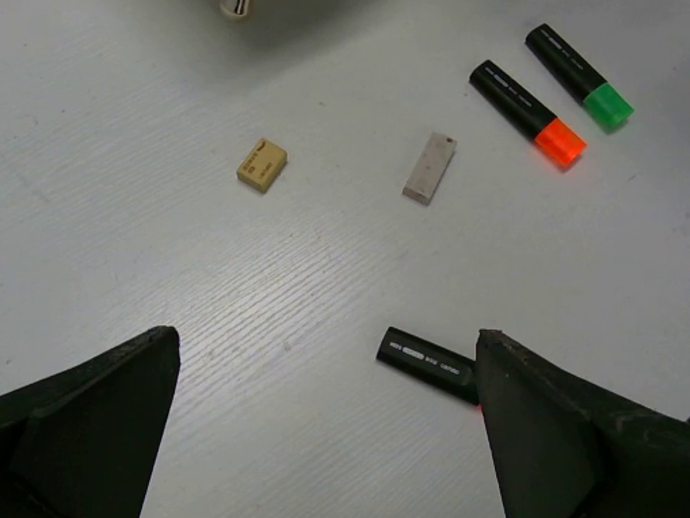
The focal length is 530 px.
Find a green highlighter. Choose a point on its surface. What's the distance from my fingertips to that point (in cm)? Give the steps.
Where the fingertips would meet: pixel (324, 340), depth ≈ 14.9 cm
Green highlighter: pixel (572, 71), depth ≈ 42.8 cm
Forward = object depth − fingertip depth = 42.8 − 14.9 = 27.9 cm
Right of the fingertips ≈ 19.1 cm
Down from the fingertips ≈ -18.6 cm
Straight-line distance = √(forward² + right² + down²) = √(27.9² + 19.1² + (-18.6)²) = 38.6 cm
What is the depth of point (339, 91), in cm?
41.2
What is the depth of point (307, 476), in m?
0.329
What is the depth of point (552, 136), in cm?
40.6
